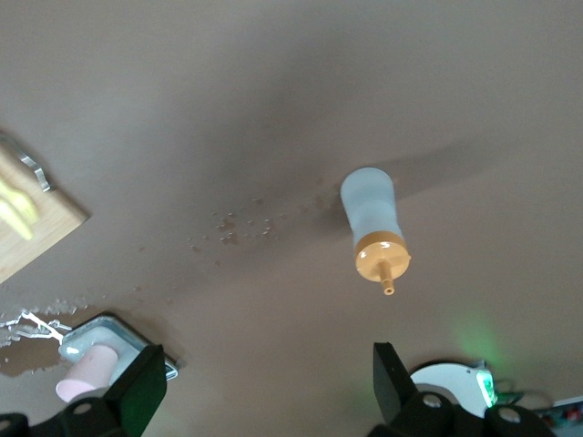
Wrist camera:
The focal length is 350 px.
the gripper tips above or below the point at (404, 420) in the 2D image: above
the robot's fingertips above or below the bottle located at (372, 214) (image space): below
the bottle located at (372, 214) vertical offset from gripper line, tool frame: up by 3.9 centimeters
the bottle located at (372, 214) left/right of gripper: right
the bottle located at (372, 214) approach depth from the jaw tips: 23.2 centimeters
